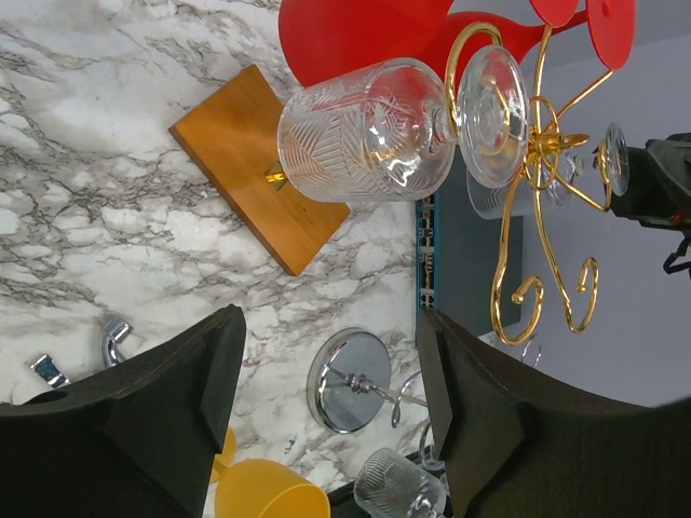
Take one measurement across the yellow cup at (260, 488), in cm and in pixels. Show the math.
Actual size ≈ 8.8 cm
Endpoints: (217, 488), (319, 488)
Size in pixels = 319 - 217 = 102 px
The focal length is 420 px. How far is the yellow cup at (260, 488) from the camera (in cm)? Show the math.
Depth = focal length * actual size / size in pixels = 420 * 8.8 / 102 = 36.2 cm
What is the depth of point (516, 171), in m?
0.189
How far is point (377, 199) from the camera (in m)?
0.218
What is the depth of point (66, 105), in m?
0.358
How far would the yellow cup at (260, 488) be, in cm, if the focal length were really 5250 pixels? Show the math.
Depth = focal length * actual size / size in pixels = 5250 * 8.8 / 102 = 452.9 cm
